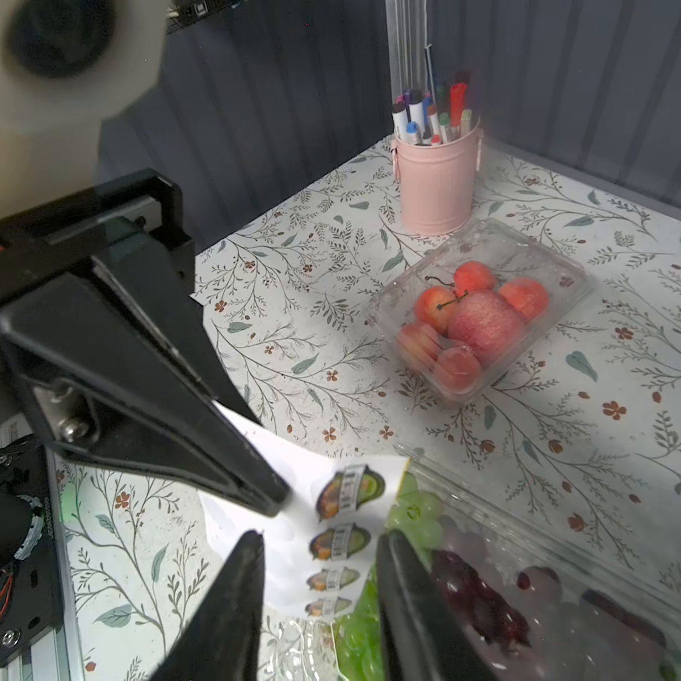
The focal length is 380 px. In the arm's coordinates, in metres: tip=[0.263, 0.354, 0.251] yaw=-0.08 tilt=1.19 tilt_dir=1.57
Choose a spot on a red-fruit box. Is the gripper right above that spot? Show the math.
Red-fruit box: at (473, 303)
Where the gripper would land: (394, 644)
Error right in the image ≈ 0.100 m
Error up in the image ≈ 0.224 m
Image right, in the arm's axes = (cos(yaw), sin(yaw)) = (cos(-0.08), sin(-0.08)) = (0.997, -0.080)
Image up, in the arm's axes = (-sin(yaw), cos(yaw)) = (0.080, 0.997)
Move = error right × image right + error up × image up = 0.100 × (0.997, -0.080) + 0.224 × (0.080, 0.997) = (0.118, 0.215) m
New position = tip + move = (0.263, 0.354) + (0.118, 0.215) = (0.381, 0.569) m
Distance to move = √(0.118² + 0.215²) = 0.245 m
Lined up (within 0.02 m)? 0.245 ≥ 0.02, so no
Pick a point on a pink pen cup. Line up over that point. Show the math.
Pink pen cup: at (435, 171)
Where the gripper would land: (394, 644)
Error right in the image ≈ 0.097 m
Error up in the image ≈ 0.396 m
Image right, in the arm's axes = (cos(yaw), sin(yaw)) = (cos(-0.08), sin(-0.08)) = (0.997, -0.080)
Image up, in the arm's axes = (-sin(yaw), cos(yaw)) = (0.080, 0.997)
Move = error right × image right + error up × image up = 0.097 × (0.997, -0.080) + 0.396 × (0.080, 0.997) = (0.128, 0.387) m
New position = tip + move = (0.263, 0.354) + (0.128, 0.387) = (0.391, 0.741) m
Distance to move = √(0.128² + 0.387²) = 0.408 m
Lined up before the move (within 0.02 m)? 0.408 ≥ 0.02, so no
